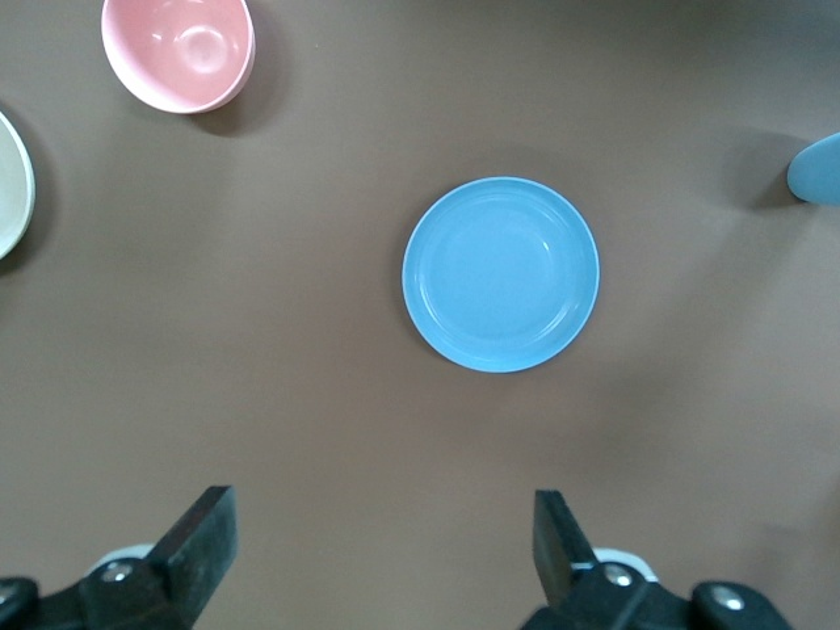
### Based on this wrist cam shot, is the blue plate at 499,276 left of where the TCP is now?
no

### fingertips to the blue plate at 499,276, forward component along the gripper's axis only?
37.8 cm

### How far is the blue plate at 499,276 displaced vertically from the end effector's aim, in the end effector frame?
up 5.9 cm

